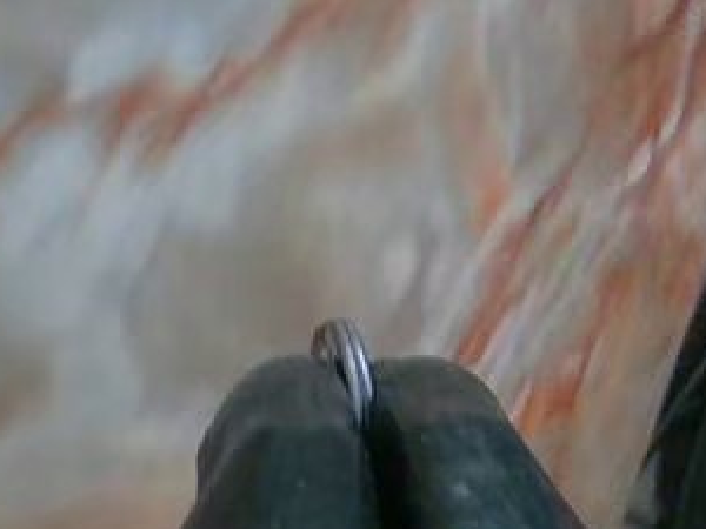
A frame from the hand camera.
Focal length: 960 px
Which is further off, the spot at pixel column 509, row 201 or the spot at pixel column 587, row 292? the spot at pixel column 587, row 292
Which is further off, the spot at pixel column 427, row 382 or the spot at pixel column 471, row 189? the spot at pixel column 471, row 189
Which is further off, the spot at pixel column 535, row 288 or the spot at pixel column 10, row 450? the spot at pixel column 535, row 288
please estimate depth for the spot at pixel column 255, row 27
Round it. 10 in
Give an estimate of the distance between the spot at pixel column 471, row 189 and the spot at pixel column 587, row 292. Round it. 6 in
